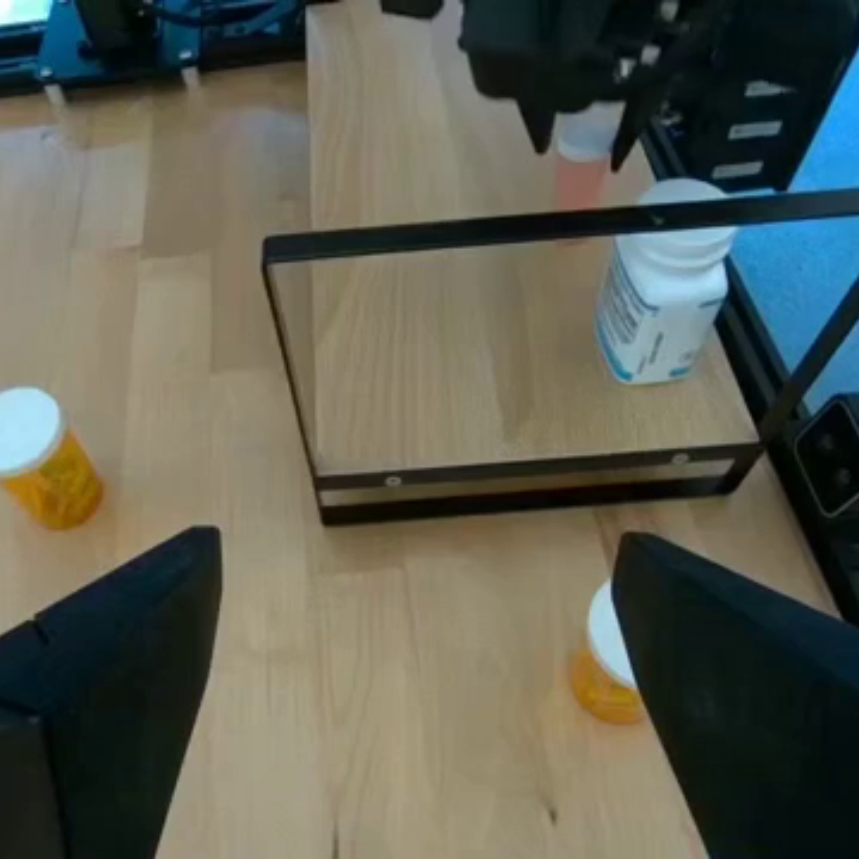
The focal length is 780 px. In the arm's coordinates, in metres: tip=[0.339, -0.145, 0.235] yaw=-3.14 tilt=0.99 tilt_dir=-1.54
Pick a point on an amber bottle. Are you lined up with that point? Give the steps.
Amber bottle: at (34, 454)
Where the gripper would land if lowered straight down: (408, 853)
Offset right in the picture ≈ -0.160 m
Offset up in the picture ≈ 0.147 m
Picture right, in the arm's axes = (cos(yaw), sin(yaw)) = (cos(-3.14), sin(-3.14)) = (-1.000, -0.002)
Picture up, in the arm's axes = (-sin(yaw), cos(yaw)) = (0.002, -1.000)
Move = offset right · picture right + offset up · picture up = -0.160 · (-1.000, -0.002) + 0.147 · (0.002, -1.000) = (0.160, -0.147) m
Goal = tip + move = (0.339, -0.145) + (0.160, -0.147) = (0.499, -0.292) m
Distance to move = √(0.160² + (-0.147)²) = 0.217 m
Lined up (within 0.02 m)? 0.217 ≥ 0.02, so no
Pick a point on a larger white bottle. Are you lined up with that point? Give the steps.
Larger white bottle: at (666, 282)
Where the gripper would land if lowered straight down: (408, 853)
Offset right in the picture ≈ 0.110 m
Offset up in the picture ≈ 0.187 m
Picture right, in the arm's axes = (cos(yaw), sin(yaw)) = (cos(-3.14), sin(-3.14)) = (-1.000, -0.002)
Picture up, in the arm's axes = (-sin(yaw), cos(yaw)) = (0.002, -1.000)
Move = offset right · picture right + offset up · picture up = 0.110 · (-1.000, -0.002) + 0.187 · (0.002, -1.000) = (-0.110, -0.187) m
Goal = tip + move = (0.339, -0.145) + (-0.110, -0.187) = (0.229, -0.332) m
Distance to move = √((-0.110)² + (-0.187)²) = 0.217 m
Lined up (within 0.02 m)? 0.217 ≥ 0.02, so no
